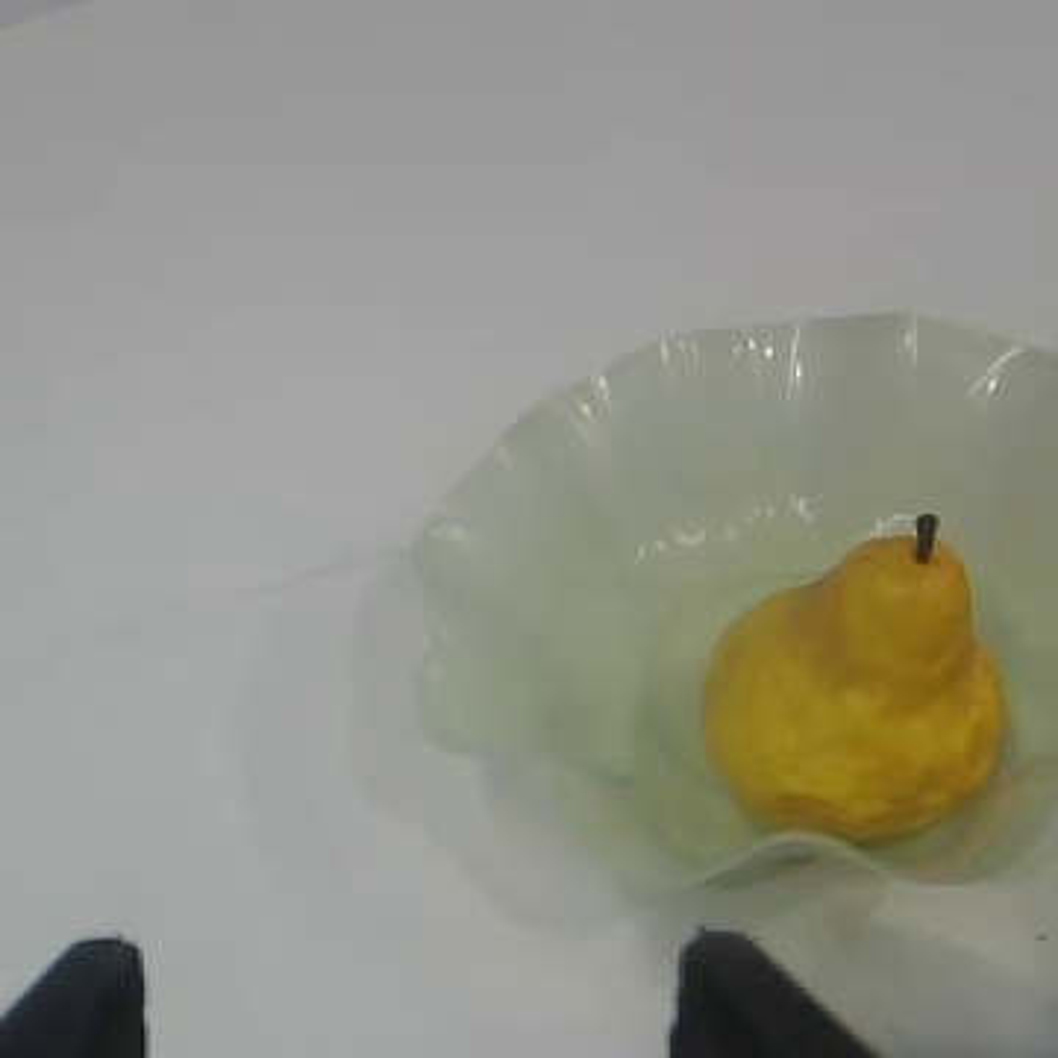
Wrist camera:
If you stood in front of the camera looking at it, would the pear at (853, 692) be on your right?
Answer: no
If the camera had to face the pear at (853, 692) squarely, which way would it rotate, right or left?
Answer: right
